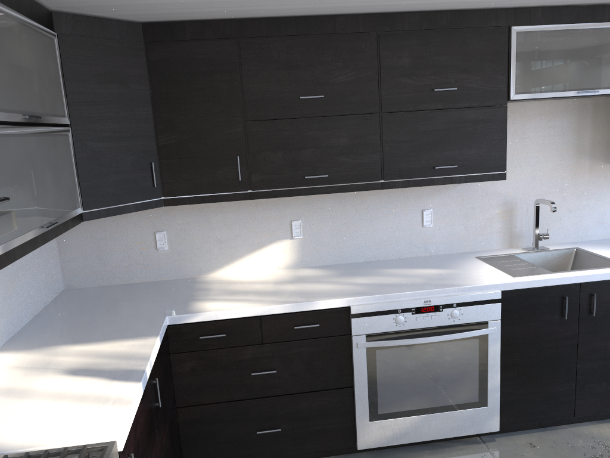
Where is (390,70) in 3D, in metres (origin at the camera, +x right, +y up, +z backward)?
(0.45, 0.88, -2.77)

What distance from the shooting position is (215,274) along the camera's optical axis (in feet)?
10.5

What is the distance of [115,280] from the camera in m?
3.14

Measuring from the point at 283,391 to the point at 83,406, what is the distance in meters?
1.17

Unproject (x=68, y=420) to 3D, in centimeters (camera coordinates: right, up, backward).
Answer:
(-73, -57, -163)

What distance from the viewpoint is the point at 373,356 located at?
8.79ft

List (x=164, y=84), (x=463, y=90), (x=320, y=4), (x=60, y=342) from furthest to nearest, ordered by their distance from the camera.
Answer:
(x=463, y=90) > (x=164, y=84) > (x=320, y=4) > (x=60, y=342)

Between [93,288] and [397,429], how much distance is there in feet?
6.16

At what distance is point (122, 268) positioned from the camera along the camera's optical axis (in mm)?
3125

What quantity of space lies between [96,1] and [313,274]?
175 centimetres

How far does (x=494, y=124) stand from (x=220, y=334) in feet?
6.06

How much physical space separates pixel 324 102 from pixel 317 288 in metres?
0.98

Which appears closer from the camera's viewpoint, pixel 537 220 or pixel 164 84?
pixel 164 84

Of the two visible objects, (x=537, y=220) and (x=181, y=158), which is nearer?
(x=181, y=158)

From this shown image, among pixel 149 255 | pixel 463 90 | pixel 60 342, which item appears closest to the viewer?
pixel 60 342

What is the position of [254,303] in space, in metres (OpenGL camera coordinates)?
(-0.25, -0.33, -2.63)

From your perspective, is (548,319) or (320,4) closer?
(320,4)

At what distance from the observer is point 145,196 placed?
267 centimetres

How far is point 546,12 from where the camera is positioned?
9.24 ft

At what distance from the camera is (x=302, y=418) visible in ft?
8.94

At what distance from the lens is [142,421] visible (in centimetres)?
186

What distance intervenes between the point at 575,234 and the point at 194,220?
8.02 feet

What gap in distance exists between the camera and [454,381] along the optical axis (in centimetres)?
277
